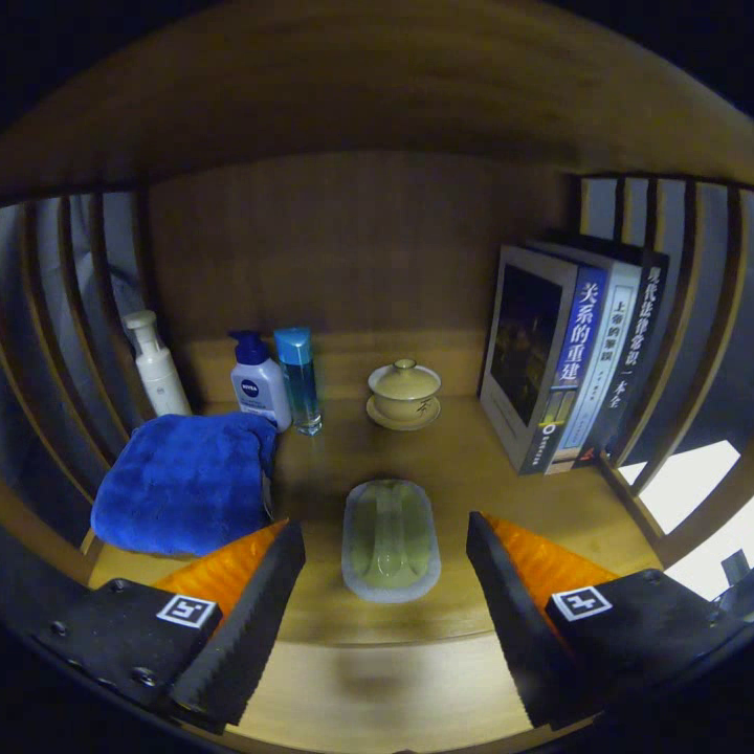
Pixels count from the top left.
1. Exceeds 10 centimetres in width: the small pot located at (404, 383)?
no
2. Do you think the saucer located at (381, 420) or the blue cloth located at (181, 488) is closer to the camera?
the blue cloth
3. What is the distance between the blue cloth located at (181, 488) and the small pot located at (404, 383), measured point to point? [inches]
10.4 inches
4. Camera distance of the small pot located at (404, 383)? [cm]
38.9 centimetres
